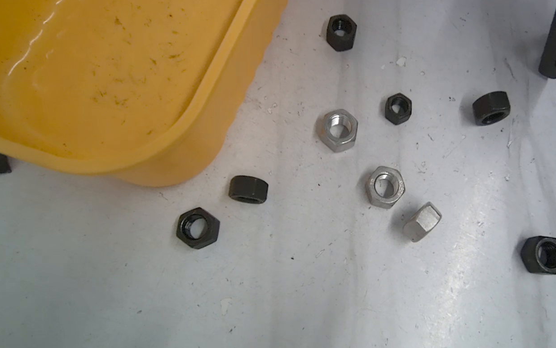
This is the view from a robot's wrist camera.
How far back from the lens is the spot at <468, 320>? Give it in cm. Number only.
16.9
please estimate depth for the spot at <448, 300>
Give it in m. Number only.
0.173
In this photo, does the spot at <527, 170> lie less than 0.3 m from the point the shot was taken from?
Yes
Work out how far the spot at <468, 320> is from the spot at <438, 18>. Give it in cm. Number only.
21.5
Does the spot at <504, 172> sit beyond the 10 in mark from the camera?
No
